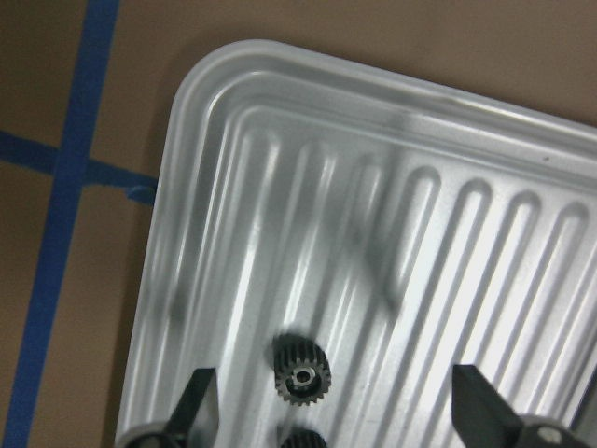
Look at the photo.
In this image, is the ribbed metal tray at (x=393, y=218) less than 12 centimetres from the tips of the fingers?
yes
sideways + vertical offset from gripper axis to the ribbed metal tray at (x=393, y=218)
right 2.3 centimetres and up 5.9 centimetres
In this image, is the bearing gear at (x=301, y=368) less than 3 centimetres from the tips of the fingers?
yes
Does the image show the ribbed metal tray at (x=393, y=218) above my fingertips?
yes
